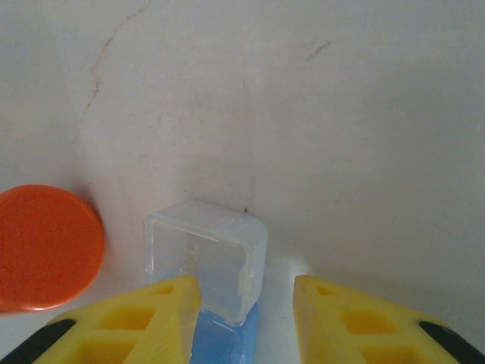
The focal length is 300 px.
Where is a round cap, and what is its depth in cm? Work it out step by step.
Pixel: (51, 231)
Edges: (52, 186), (52, 307)
Apparent size = 307 - 186 = 121 px
Actual size ~ 4.9 cm
Distance from the camera = focal length * actual size / apparent size = 300 * 4.9 / 121 = 12.1 cm
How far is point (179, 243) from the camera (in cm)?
9.4
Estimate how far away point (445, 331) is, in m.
0.060
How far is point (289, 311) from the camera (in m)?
0.104
